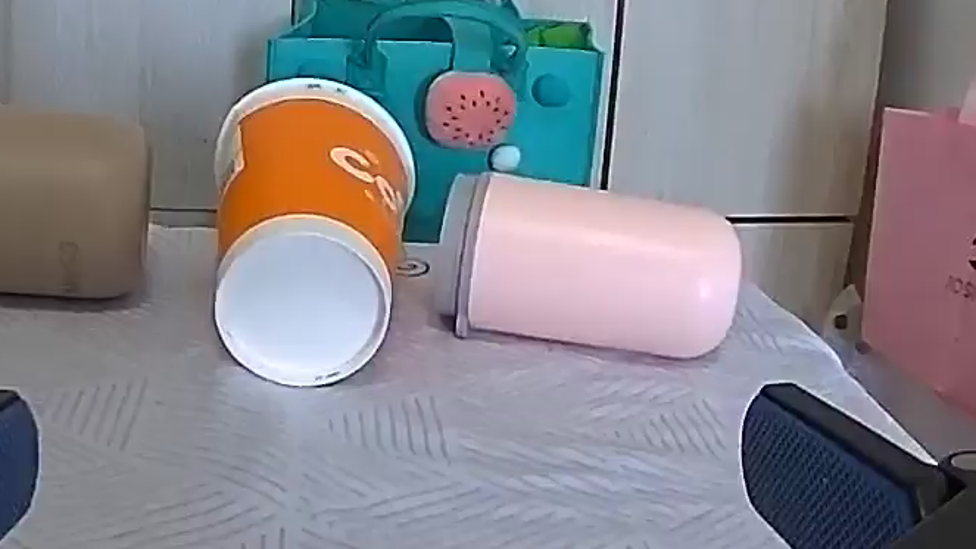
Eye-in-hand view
Q: In a horizontally flipped copy of this photo, which side would the pink tumbler be on compared with the orange paper cup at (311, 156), left or right? Format: JSON
A: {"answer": "left"}
Q: Copying the photo's arrangement of the pink tumbler and the orange paper cup onto a shelf, which side would the pink tumbler occupy, left or right? Format: JSON
A: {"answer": "right"}
Q: Treating the picture as a map oriented with north at the top, which is further south: the pink tumbler or the orange paper cup? Format: JSON
A: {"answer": "the pink tumbler"}
Q: Suppose the image is a map with north at the bottom. Is the orange paper cup north of the pink tumbler? Format: JSON
A: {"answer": "no"}
